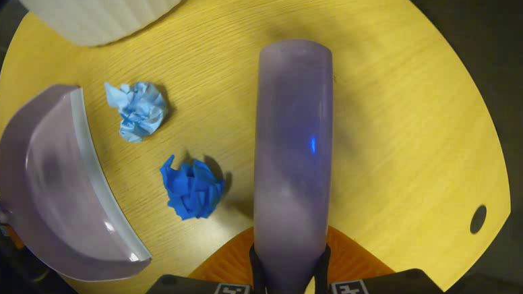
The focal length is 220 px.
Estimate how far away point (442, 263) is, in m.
0.200
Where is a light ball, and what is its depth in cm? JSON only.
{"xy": [139, 109], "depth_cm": 12.8}
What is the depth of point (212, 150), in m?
0.157
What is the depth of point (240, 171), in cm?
16.0
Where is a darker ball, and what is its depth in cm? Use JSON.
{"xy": [191, 188], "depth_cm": 12.9}
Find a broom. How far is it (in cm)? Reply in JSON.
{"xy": [292, 152], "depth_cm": 8.8}
